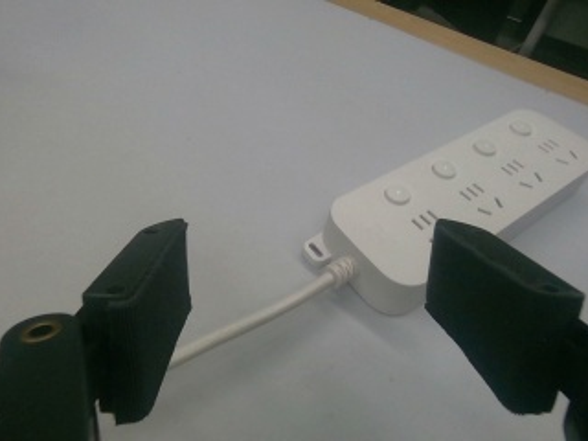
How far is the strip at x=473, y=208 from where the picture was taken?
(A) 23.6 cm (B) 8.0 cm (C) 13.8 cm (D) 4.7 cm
(A) 23.6 cm

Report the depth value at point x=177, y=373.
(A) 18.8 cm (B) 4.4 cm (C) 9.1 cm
(A) 18.8 cm

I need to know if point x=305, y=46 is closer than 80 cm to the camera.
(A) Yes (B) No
(A) Yes

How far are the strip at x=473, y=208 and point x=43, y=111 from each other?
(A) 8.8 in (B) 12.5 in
(B) 12.5 in

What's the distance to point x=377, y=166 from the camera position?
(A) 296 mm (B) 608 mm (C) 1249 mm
(A) 296 mm

